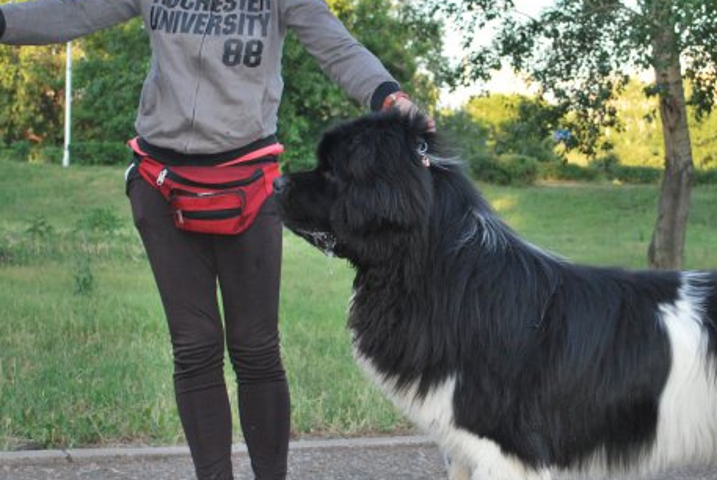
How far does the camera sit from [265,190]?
4680mm

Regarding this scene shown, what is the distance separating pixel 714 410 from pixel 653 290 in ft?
1.67

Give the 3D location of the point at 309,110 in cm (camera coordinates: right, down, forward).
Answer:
(-172, -463, 4119)

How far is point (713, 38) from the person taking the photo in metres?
13.4

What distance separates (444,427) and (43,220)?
16.5 metres

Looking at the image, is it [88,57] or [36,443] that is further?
[88,57]

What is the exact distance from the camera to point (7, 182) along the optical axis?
3346cm

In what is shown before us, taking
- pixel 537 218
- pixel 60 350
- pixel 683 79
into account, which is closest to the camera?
pixel 60 350

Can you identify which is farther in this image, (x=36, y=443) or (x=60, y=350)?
(x=60, y=350)

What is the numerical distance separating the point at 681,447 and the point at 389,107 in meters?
1.68

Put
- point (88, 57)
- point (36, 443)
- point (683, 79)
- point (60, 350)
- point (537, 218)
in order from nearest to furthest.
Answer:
point (36, 443)
point (60, 350)
point (683, 79)
point (537, 218)
point (88, 57)

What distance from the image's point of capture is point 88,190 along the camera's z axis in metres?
33.0

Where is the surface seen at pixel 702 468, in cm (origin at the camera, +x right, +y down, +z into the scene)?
(192, 128, 627)

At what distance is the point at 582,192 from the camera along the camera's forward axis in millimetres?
38555

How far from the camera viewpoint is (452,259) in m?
4.23

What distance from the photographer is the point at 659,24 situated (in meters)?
13.1

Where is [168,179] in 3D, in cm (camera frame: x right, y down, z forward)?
(-75, -24, 459)

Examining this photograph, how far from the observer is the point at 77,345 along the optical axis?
31.4 feet

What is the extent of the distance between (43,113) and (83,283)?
147 ft

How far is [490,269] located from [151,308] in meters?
8.20

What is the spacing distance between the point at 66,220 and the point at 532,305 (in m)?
23.7

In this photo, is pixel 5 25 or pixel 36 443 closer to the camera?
pixel 5 25

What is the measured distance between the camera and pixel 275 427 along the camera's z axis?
4929 mm
